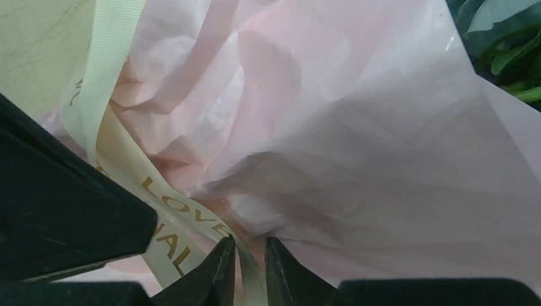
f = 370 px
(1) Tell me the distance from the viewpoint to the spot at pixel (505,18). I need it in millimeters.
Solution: It's 115 mm away.
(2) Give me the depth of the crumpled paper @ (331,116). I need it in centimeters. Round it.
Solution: The camera is 8 cm from the crumpled paper @ (331,116).
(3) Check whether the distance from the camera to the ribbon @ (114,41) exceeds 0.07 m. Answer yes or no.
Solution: yes
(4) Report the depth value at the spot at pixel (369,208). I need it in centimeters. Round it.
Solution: Maybe 10 cm.
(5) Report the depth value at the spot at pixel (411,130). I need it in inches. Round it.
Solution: The camera is 3 in from the spot at pixel (411,130).
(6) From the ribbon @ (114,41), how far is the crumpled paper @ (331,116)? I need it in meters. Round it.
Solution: Around 0.09 m.
